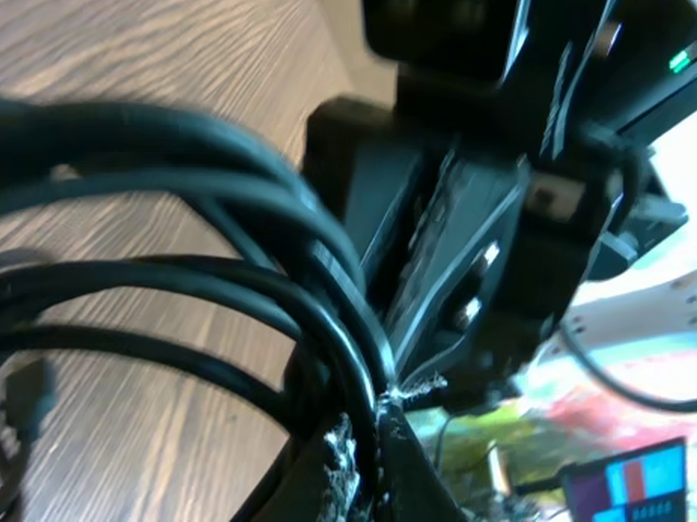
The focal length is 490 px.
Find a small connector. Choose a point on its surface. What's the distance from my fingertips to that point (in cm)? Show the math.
Where the fingertips would meet: at (368, 425), depth ≈ 9.5 cm
Small connector: at (29, 399), depth ≈ 19.6 cm
Ahead = object depth − fingertip depth = 19.6 − 9.5 = 10.1 cm
Right of the fingertips ≈ -13.8 cm
Down from the fingertips ≈ 2.6 cm
Straight-line distance = √(ahead² + right² + down²) = √(10.1² + (-13.8)² + 2.6²) = 17.3 cm
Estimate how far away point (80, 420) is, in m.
0.215
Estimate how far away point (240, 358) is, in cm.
34.2
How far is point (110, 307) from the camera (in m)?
0.246
